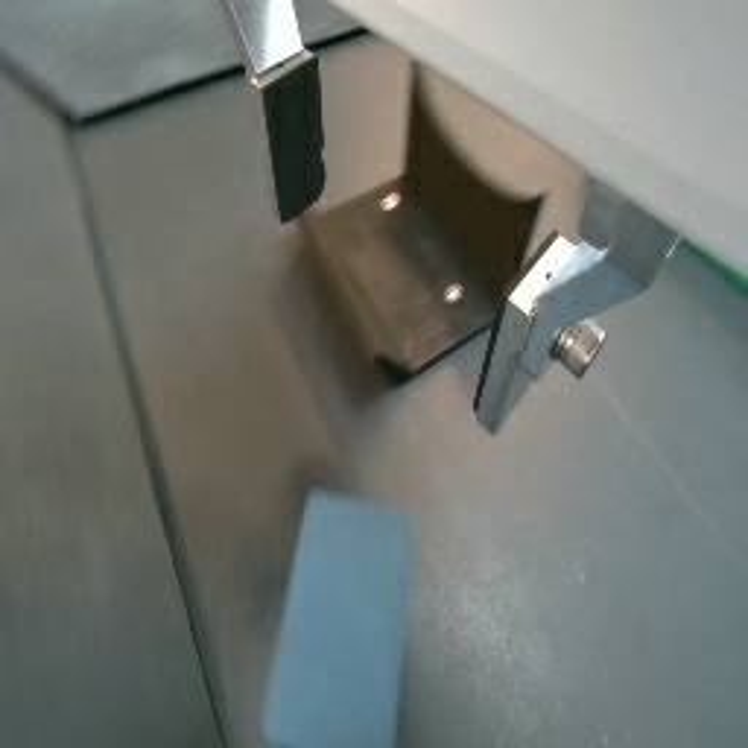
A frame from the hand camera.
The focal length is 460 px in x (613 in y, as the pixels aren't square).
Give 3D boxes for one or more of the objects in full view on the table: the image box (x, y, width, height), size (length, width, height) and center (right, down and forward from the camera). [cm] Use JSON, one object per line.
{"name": "dark metal bracket", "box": [301, 67, 242, 310], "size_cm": [11.7, 10.5, 5.8], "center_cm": [1.4, -6.4, 28.7]}

